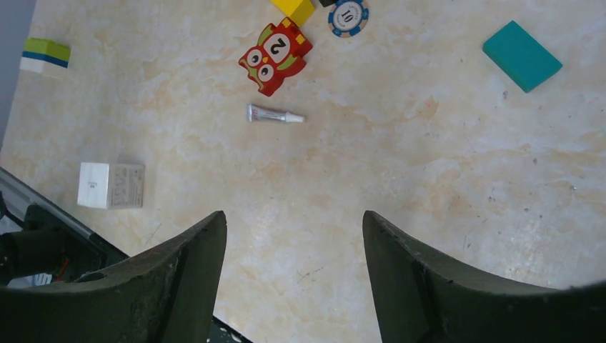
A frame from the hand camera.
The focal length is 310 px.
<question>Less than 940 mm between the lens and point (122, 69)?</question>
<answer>yes</answer>
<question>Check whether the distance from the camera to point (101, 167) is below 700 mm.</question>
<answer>yes</answer>
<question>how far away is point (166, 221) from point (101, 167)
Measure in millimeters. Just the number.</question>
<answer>100</answer>
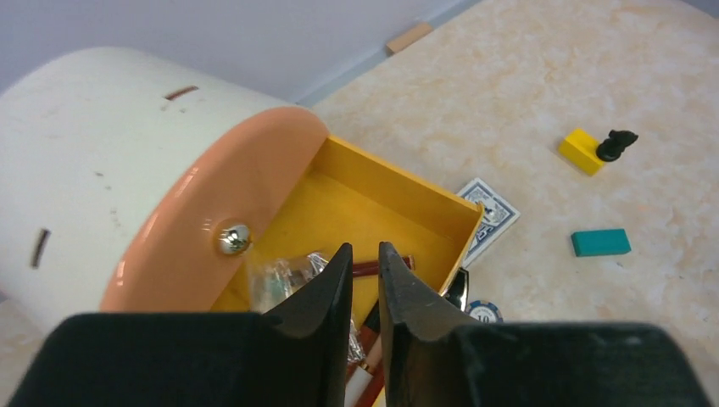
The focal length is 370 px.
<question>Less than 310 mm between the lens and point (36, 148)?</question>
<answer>yes</answer>
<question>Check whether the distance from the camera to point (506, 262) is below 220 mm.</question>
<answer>no</answer>
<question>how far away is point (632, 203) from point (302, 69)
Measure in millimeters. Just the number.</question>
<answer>443</answer>
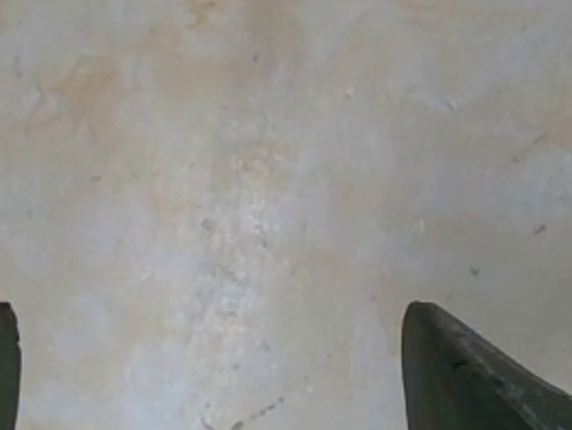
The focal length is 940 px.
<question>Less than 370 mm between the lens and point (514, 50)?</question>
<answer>yes</answer>
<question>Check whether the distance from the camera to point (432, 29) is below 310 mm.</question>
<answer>yes</answer>
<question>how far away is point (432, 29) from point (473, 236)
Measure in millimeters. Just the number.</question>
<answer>51</answer>
